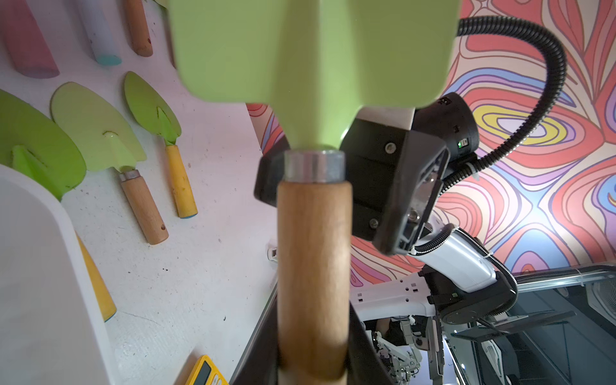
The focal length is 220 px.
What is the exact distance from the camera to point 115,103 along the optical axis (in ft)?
0.888

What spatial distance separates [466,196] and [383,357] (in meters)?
0.758

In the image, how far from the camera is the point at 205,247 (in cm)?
35.2

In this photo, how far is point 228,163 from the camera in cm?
46.8

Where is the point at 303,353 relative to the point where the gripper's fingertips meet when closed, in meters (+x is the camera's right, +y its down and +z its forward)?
(-0.002, -0.006, -0.032)

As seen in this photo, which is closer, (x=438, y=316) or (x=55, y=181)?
(x=55, y=181)

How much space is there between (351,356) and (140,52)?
433 mm

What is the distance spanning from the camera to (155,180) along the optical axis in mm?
297

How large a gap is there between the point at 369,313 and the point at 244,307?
23.9 centimetres

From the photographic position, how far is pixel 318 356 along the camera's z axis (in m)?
0.063

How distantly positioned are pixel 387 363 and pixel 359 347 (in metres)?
1.121

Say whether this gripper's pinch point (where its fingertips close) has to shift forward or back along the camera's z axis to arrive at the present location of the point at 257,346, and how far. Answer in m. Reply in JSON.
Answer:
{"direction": "back", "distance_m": 0.028}

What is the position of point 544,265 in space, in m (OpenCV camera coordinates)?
(0.702, 0.212, 0.638)

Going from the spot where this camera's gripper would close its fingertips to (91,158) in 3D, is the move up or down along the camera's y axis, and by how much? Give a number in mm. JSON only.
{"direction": "up", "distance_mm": 81}

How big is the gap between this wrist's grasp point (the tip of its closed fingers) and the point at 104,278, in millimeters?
243

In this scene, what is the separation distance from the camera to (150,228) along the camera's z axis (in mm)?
257

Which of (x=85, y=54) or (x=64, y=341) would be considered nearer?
(x=64, y=341)

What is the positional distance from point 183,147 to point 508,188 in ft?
2.658

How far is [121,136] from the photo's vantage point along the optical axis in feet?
0.844

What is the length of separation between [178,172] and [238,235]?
0.591ft

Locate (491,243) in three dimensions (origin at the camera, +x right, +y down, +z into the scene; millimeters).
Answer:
(551, 152, 649)

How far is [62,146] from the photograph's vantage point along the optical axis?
0.630ft

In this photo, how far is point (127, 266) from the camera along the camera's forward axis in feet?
0.781

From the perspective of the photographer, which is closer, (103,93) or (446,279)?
(103,93)

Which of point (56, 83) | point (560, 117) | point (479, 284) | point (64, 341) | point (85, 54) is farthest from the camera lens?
point (560, 117)

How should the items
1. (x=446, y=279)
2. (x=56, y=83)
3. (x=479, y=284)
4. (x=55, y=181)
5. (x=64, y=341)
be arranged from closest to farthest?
(x=64, y=341) < (x=55, y=181) < (x=56, y=83) < (x=479, y=284) < (x=446, y=279)

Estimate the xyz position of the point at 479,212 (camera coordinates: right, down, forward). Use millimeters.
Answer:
(502, 63, 633)
